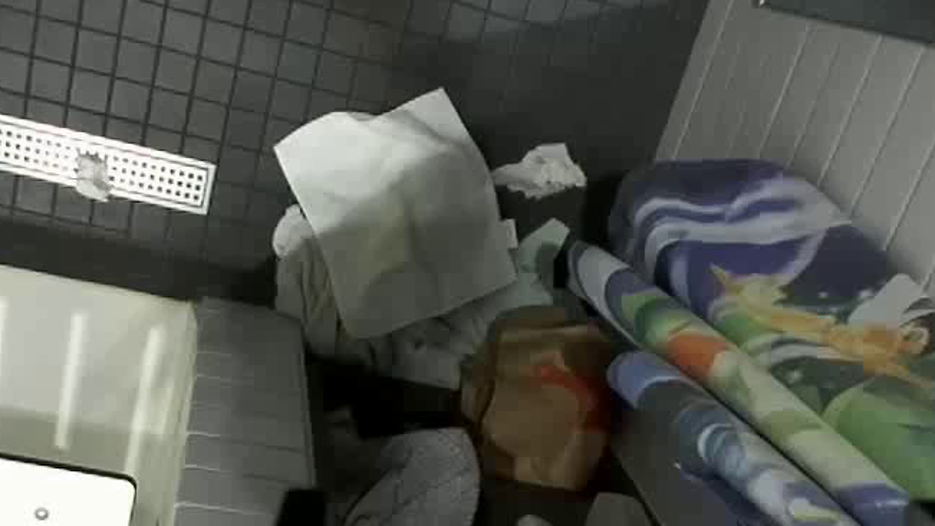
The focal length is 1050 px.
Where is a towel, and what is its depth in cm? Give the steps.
Location: (385, 173)
Endpoints: (363, 116), (441, 314)
Size in pixels = √((441 - 363)² + (314 - 116)²) = 213 px
Real size ≈ 30.0 cm
Depth = focal length · real size / size in pixels = 1050 · 30.0 / 213 = 147.9 cm
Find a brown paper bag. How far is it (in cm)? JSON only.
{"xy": [532, 395], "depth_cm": 137.2}
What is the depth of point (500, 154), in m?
1.543
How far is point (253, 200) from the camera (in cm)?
152.3
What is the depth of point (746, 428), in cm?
84.9
